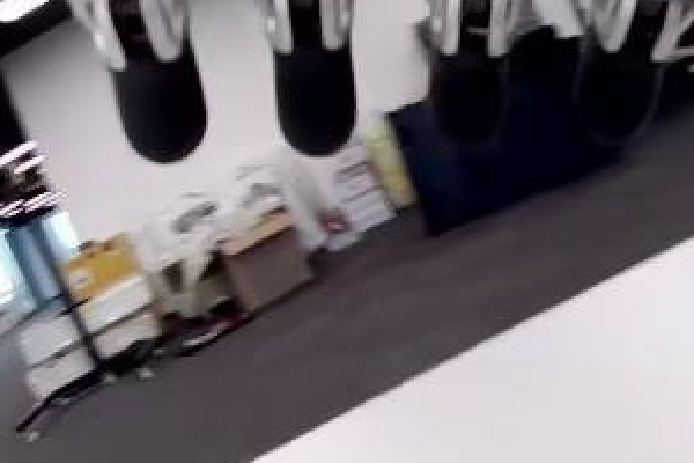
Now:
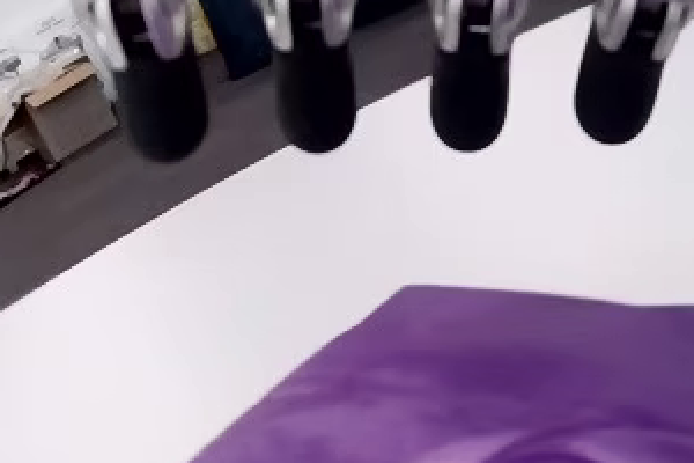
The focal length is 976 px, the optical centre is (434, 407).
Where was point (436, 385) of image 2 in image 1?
out of view
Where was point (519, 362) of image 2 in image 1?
out of view
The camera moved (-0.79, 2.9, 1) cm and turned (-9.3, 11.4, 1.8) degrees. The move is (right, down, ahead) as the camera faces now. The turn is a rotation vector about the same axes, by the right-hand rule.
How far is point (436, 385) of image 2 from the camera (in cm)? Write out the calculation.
Same point in image 1: out of view, so can't triangulate
Depth by eye ≈ 16.5 cm
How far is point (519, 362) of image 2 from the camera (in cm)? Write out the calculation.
Same point in image 1: out of view, so can't triangulate
Depth by eye ≈ 16.1 cm
